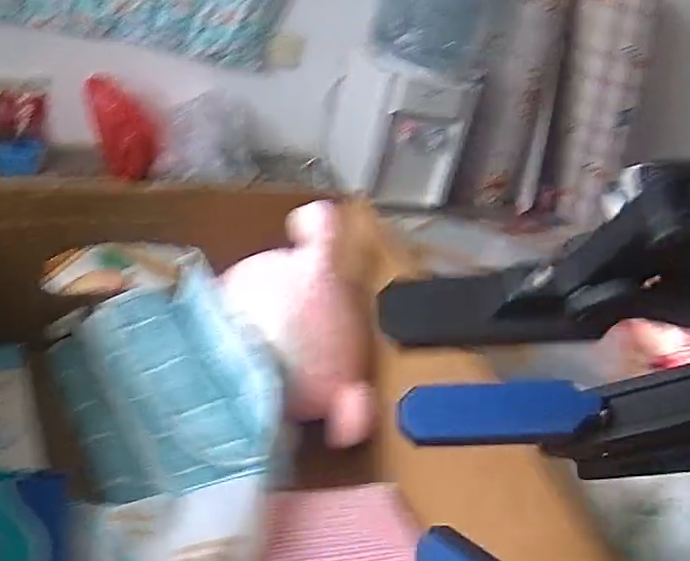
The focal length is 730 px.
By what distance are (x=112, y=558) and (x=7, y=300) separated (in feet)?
0.616

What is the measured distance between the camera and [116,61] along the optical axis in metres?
1.744

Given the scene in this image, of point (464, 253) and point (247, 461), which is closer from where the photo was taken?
point (247, 461)

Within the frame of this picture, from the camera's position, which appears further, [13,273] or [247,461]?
[13,273]

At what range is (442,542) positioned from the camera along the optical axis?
128 mm

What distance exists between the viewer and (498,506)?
0.939 feet

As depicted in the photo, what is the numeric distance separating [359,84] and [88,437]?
1.638m

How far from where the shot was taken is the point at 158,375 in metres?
0.368

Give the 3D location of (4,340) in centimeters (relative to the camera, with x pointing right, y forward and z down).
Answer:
(-20.2, 40.0, 3.3)

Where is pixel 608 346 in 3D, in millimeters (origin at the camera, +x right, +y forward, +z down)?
(235, 616, 52)

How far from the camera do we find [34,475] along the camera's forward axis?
293mm

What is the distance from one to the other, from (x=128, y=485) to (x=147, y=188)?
0.562 ft

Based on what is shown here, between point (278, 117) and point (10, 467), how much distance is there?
5.709ft

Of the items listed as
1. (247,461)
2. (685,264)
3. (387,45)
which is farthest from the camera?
(387,45)

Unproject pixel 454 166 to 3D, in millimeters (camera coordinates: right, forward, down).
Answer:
(298, 1928, -306)

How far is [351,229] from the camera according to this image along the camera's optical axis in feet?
1.379

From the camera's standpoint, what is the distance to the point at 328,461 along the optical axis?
1.272 ft

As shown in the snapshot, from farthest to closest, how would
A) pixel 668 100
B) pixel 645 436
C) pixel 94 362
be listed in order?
pixel 668 100 > pixel 94 362 > pixel 645 436

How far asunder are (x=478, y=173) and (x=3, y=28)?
131.8 cm

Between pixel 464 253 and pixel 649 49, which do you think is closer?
pixel 464 253

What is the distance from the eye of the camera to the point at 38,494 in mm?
285

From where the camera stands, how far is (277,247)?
0.438m

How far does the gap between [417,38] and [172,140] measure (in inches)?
25.87
